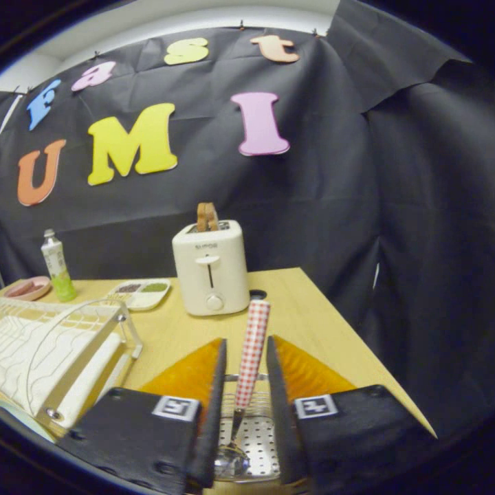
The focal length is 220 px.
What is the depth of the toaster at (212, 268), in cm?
38.0
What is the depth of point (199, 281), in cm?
36.9
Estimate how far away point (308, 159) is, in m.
0.669
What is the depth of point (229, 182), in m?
0.671
